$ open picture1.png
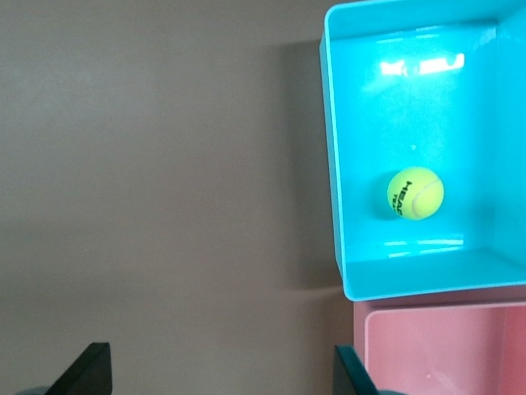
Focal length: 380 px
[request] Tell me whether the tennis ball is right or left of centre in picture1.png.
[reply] Right
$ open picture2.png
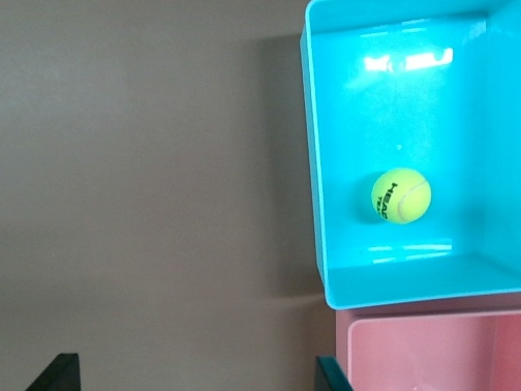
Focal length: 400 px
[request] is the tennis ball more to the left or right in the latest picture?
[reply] Right
